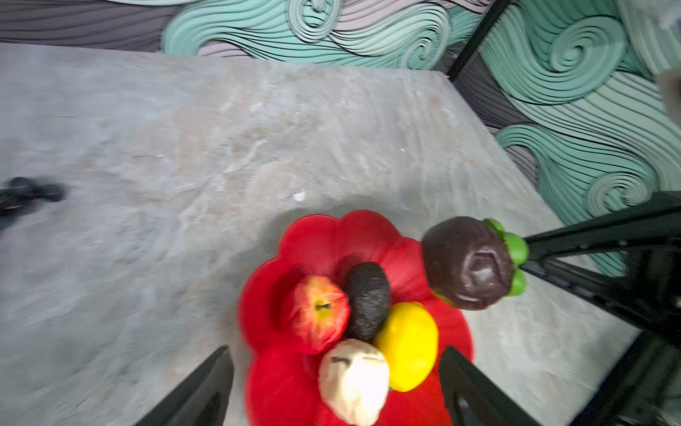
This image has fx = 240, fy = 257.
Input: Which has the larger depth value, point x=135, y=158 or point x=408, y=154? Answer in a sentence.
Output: Point x=408, y=154 is the farther one.
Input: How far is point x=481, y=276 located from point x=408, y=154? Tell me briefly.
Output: Just about 0.375m.
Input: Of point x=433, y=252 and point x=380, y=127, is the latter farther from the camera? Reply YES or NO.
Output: YES
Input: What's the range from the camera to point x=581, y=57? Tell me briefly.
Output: 0.514m.
